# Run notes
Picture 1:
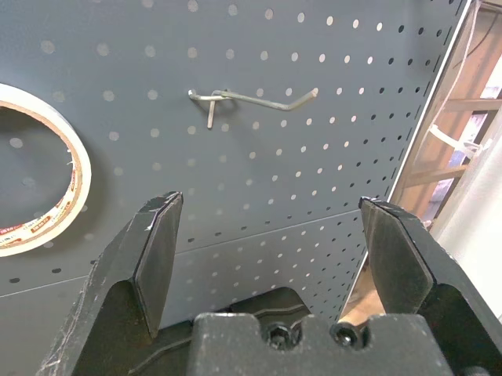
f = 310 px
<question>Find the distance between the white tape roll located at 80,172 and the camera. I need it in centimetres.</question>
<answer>18.3 cm.</answer>
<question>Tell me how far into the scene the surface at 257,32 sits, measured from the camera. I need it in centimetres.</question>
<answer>20.7 cm.</answer>
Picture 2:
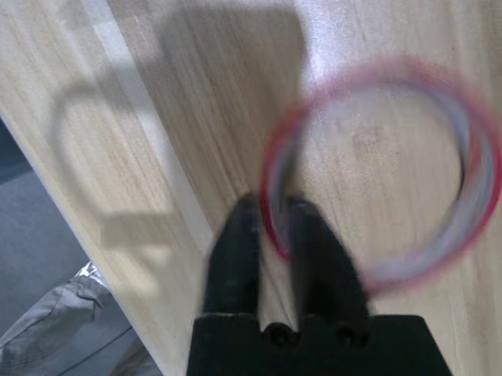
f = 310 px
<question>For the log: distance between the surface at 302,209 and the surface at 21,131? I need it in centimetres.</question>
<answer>10.9 cm.</answer>
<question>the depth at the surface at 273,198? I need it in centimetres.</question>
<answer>12.6 cm.</answer>
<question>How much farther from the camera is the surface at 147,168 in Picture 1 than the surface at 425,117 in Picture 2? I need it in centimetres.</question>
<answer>9.9 cm.</answer>
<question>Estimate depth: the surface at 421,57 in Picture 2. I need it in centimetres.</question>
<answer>10.9 cm.</answer>
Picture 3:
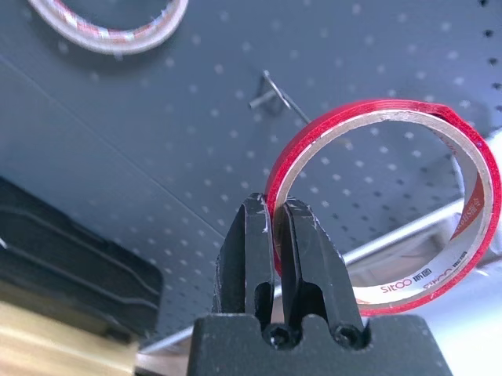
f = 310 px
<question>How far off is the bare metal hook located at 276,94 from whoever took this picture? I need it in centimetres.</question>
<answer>24.9 cm.</answer>
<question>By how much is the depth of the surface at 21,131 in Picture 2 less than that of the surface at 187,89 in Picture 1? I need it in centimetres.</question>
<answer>8.7 cm.</answer>
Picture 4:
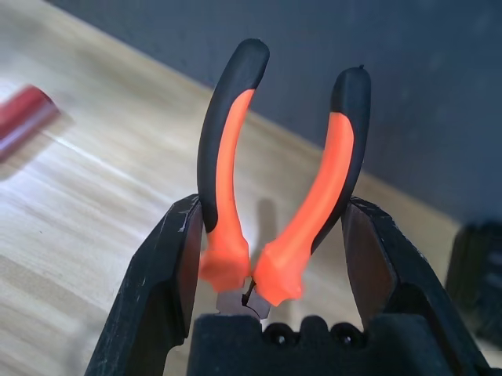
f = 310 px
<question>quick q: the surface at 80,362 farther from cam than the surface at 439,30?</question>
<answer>Yes.</answer>
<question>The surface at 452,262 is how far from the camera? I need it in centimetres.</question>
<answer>22.9 cm.</answer>
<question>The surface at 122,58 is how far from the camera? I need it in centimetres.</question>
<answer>25.5 cm.</answer>
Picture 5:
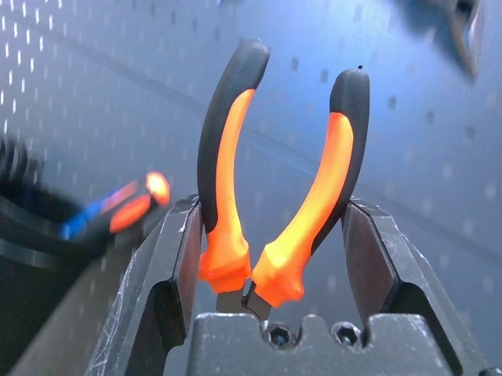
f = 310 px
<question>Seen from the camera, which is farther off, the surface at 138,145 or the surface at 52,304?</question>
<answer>The surface at 138,145.</answer>
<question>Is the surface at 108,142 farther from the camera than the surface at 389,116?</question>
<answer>Yes.</answer>
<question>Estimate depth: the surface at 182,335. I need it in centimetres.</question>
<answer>9.5 cm.</answer>
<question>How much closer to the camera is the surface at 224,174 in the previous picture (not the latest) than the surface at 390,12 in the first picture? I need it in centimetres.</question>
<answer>13.4 cm.</answer>
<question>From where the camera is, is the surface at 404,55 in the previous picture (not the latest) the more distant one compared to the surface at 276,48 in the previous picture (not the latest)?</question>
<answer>No.</answer>
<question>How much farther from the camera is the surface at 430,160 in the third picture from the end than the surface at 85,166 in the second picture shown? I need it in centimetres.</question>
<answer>18.5 cm.</answer>
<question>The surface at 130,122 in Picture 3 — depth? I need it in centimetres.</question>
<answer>25.0 cm.</answer>
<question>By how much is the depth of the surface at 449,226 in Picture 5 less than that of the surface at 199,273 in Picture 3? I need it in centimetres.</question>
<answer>18.5 cm.</answer>
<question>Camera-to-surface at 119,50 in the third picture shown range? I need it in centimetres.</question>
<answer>20.0 cm.</answer>
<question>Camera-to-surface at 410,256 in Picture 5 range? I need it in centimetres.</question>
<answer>9.4 cm.</answer>
